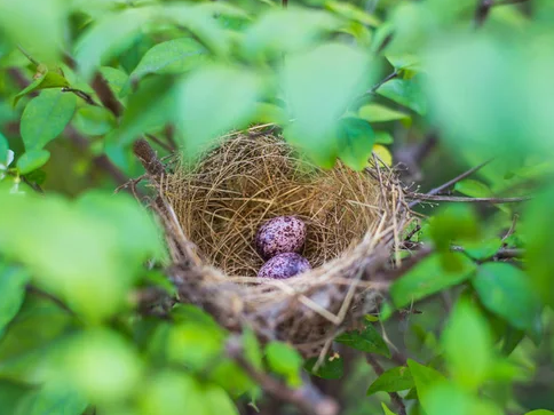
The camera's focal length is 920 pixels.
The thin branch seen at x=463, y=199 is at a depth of 0.347 m.
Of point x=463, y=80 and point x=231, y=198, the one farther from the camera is point x=231, y=198.
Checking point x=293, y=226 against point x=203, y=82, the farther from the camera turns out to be point x=293, y=226.
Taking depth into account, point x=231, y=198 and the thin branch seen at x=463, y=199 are 0.140 m apart.
